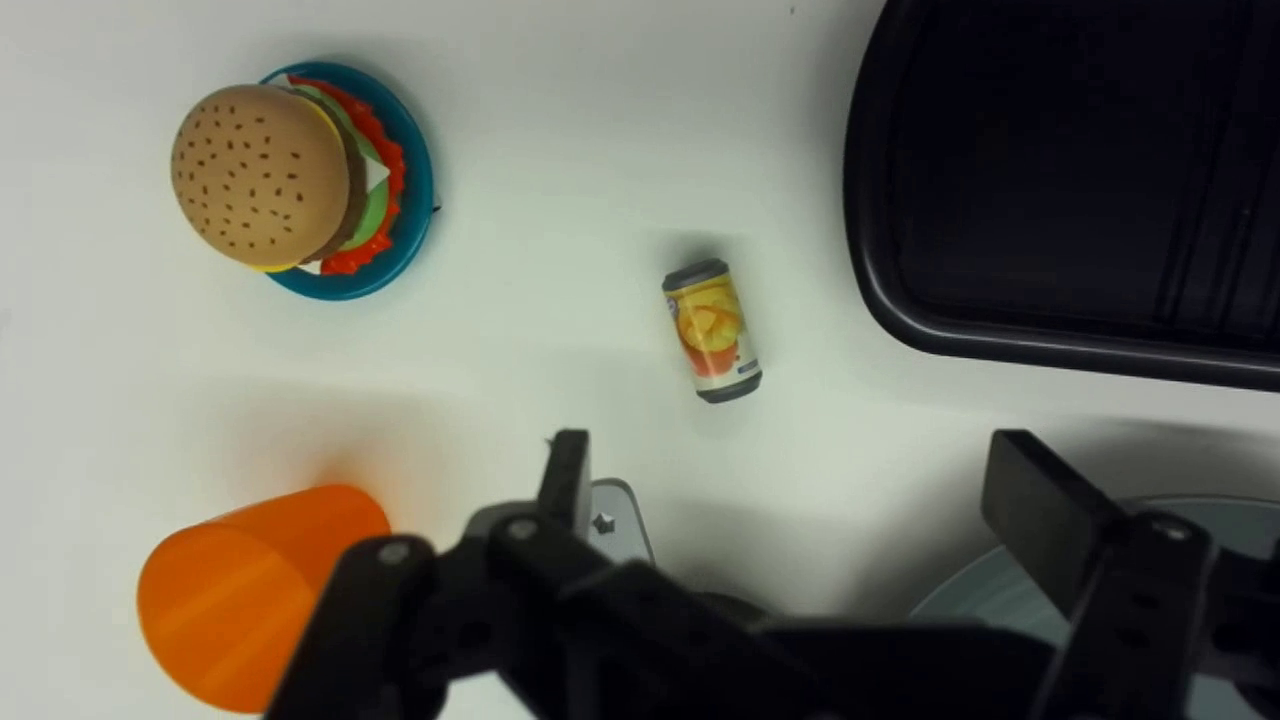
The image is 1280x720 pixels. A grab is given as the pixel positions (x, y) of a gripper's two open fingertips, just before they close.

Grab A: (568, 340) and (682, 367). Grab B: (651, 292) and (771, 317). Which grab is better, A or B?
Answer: B

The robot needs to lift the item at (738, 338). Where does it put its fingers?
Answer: [[658, 344], [771, 309]]

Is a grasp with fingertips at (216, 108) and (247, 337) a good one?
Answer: No

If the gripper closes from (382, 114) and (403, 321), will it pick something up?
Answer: No

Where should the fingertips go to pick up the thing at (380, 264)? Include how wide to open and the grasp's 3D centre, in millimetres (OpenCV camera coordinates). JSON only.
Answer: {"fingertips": [[292, 60], [292, 297]], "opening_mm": 90, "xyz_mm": [-136, -70, 284]}

